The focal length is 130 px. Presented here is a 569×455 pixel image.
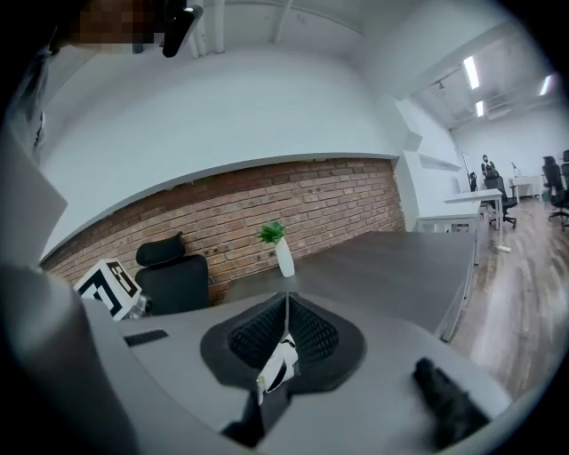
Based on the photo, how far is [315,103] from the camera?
2.799 feet

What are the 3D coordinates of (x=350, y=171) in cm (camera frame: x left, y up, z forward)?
(-56.9, 49.2, 107.3)

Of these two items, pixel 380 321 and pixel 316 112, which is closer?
pixel 380 321

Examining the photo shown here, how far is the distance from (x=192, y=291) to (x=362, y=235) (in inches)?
49.13

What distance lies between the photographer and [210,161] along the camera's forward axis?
66.8 cm

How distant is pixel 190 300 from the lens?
0.585 metres

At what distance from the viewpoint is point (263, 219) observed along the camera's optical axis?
0.882m

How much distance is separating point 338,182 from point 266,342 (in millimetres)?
1145

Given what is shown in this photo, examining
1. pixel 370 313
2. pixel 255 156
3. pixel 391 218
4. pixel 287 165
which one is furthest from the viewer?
pixel 391 218

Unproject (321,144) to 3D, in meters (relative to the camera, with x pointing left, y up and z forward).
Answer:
(-0.248, 0.592, 0.850)

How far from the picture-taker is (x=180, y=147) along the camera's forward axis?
617 mm

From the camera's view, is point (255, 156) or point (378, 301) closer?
point (378, 301)

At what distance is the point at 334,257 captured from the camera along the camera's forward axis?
0.768 meters

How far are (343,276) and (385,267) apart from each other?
0.585 ft

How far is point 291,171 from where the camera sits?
3.063 ft

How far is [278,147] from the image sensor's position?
771 mm

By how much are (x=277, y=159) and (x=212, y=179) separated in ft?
1.474
